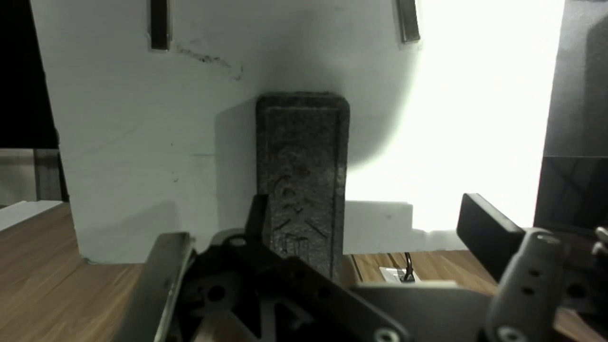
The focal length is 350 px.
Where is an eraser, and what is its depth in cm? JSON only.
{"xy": [303, 143], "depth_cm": 18.3}
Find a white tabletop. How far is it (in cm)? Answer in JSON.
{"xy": [137, 113], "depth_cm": 20.9}
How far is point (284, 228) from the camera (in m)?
0.193
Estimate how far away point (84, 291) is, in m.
0.681
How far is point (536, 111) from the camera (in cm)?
20.7
